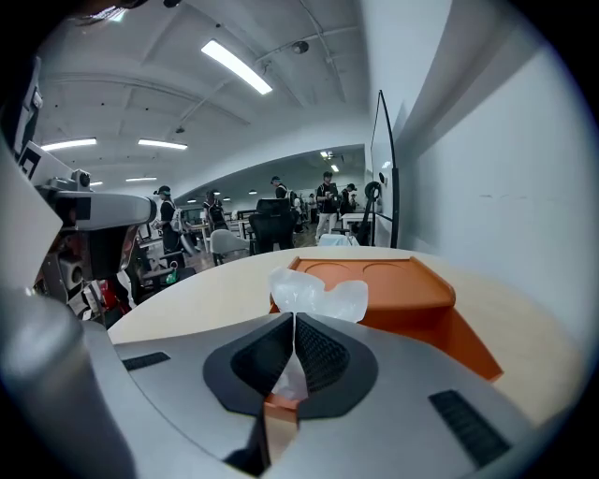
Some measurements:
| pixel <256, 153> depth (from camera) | 3081 mm. |
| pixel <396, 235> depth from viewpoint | 754 mm. |
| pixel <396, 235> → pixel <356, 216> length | 1549 mm. |
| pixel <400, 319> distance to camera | 140 mm. |
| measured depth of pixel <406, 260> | 248 mm. |
